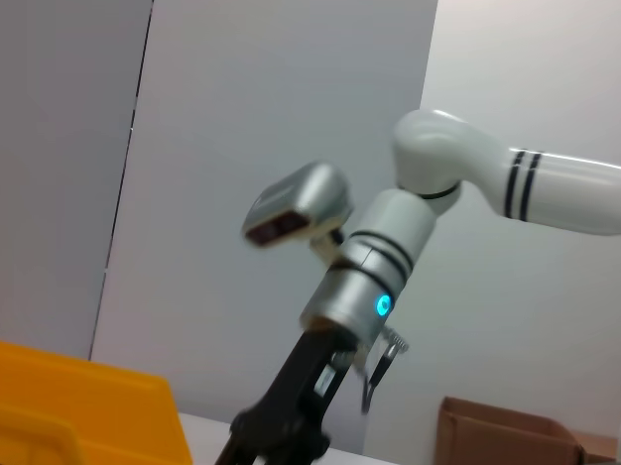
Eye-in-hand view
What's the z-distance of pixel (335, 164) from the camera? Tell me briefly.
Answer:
87 centimeters.
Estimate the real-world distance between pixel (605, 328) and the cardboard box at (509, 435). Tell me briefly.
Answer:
Around 58 centimeters, point to point.
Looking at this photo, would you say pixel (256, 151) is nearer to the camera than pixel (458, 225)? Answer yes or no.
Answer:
yes
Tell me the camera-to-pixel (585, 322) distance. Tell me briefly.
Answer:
I'd say 245 centimeters.
